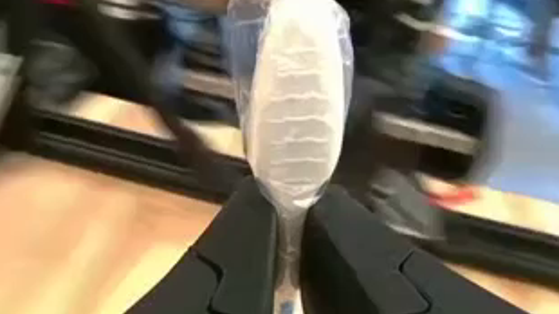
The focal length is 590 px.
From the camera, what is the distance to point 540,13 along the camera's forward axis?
3.97 metres

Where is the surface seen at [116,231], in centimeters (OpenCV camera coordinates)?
(-14.6, 6.6, 52.2)

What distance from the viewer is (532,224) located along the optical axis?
660mm

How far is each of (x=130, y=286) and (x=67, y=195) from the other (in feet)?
0.46

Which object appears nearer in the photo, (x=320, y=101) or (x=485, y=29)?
(x=320, y=101)

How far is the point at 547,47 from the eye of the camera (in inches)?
159.37

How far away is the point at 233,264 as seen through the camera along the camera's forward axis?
7.2cm

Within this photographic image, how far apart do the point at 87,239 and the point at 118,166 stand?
0.369ft

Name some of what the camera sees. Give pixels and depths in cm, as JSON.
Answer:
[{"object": "wrapped white toothbrush", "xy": [287, 85], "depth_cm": 9.1}]

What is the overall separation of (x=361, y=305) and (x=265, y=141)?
3.3 cm

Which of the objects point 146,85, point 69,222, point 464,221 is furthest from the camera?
point 464,221

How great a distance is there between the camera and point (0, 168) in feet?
1.89

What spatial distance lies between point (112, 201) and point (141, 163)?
2.28 inches

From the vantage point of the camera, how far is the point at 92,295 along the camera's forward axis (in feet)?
1.47

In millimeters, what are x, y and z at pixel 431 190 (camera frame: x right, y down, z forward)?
(154, 33, 618)

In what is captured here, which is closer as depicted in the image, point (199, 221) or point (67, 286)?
point (67, 286)

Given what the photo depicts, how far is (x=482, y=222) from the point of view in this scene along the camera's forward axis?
621mm

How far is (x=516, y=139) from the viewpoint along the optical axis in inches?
120.26
